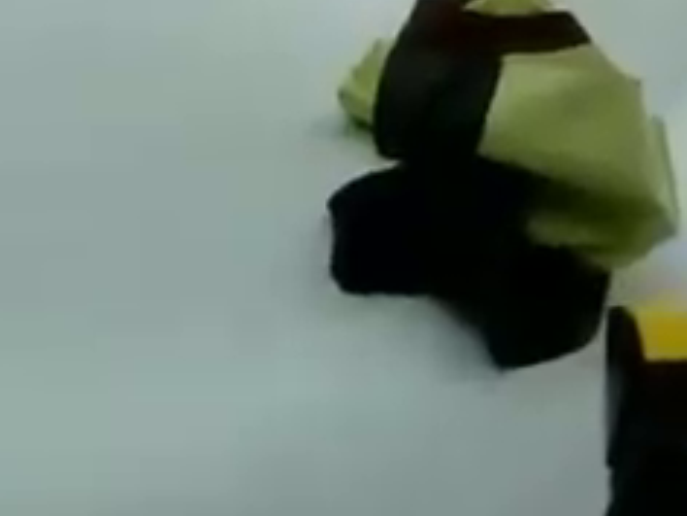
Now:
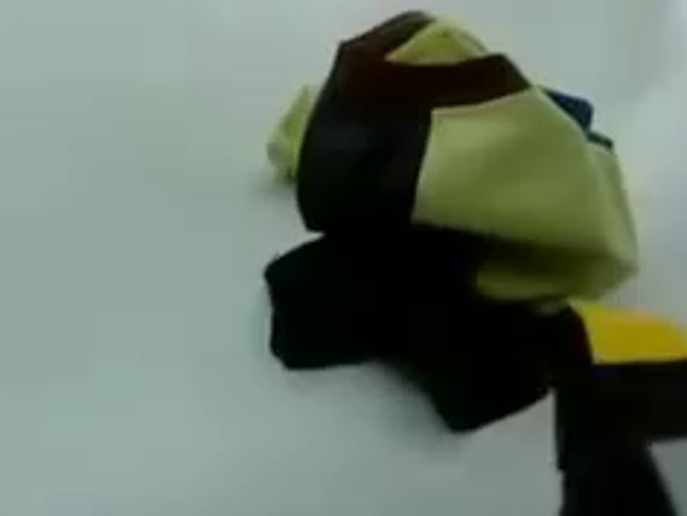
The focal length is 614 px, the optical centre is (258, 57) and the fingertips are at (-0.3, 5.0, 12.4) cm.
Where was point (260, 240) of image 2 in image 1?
[323, 177]
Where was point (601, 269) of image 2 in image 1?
[646, 225]
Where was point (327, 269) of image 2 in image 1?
[389, 204]
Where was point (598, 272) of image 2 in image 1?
[643, 228]
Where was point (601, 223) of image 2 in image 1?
[650, 177]
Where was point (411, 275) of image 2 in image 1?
[466, 214]
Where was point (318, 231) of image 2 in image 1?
[393, 159]
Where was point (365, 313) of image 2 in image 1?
[422, 247]
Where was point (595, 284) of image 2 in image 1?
[640, 240]
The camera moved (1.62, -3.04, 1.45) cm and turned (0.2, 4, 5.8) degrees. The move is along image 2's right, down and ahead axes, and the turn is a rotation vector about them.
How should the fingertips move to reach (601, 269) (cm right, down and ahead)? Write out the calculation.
Match in image 1: (646, 225)
Lens distortion: too large to triangulate
Estimated depth ≈ 21.3 cm
Right of the camera ≈ 14.1 cm
Down from the camera ≈ 8.7 cm
Offset = (right, down, depth) - fingertips = (14.1, 8.7, 21.3) - (-0.3, 5.0, 12.4) = (14.4, 3.7, 8.9) cm
Between the fingers? no
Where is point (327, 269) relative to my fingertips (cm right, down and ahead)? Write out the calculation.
Match in image 1: (389, 204)
Lens distortion: too large to triangulate
Estimated depth ≈ 24.7 cm
Right of the camera ≈ 2.9 cm
Down from the camera ≈ 8.9 cm
Offset = (right, down, depth) - fingertips = (2.9, 8.9, 24.7) - (-0.3, 5.0, 12.4) = (3.2, 3.9, 12.3) cm
Between the fingers? no
